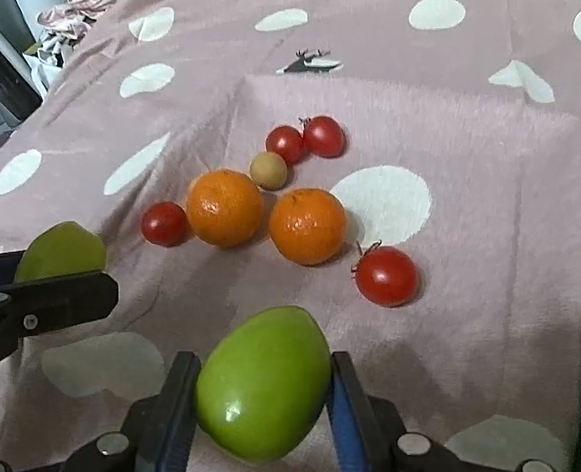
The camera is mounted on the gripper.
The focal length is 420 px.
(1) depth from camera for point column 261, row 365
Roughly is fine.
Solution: 95 millimetres or so.
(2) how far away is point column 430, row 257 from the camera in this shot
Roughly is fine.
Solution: The depth is 221 millimetres.
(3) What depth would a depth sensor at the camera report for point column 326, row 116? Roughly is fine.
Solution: It's about 293 millimetres away.
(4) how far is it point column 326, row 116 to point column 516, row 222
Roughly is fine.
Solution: ~151 millimetres
